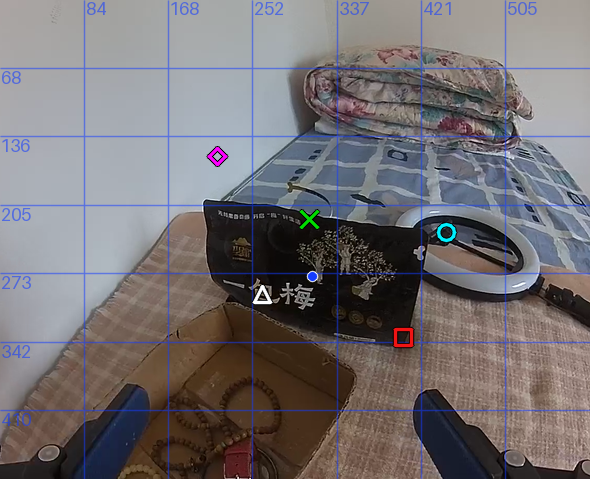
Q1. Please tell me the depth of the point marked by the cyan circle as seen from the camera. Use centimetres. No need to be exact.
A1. 50 cm

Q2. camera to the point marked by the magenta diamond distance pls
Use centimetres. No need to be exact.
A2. 69 cm

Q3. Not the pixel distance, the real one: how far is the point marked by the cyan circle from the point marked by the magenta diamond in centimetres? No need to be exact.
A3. 50 cm

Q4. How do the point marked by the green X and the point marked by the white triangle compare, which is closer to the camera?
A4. the point marked by the green X

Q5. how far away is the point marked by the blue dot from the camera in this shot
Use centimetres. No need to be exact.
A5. 33 cm

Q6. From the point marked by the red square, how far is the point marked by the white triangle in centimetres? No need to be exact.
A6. 16 cm

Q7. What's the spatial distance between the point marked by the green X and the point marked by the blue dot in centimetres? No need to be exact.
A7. 7 cm

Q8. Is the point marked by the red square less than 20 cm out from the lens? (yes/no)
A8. no

